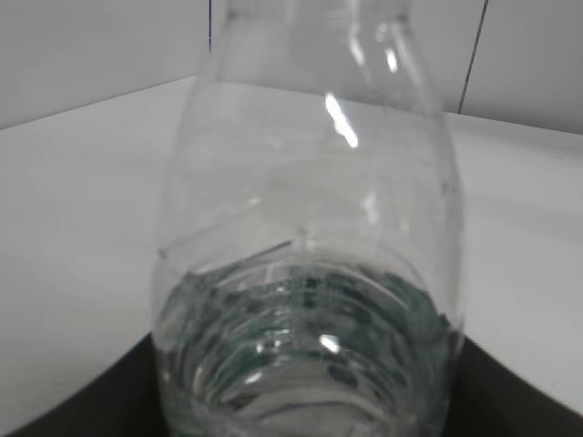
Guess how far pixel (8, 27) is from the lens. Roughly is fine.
0.40 m

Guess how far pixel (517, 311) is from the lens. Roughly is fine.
0.26 m

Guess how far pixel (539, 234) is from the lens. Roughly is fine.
0.35 m

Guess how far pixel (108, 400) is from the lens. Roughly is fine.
0.08 m

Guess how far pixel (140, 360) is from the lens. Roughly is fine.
0.09 m

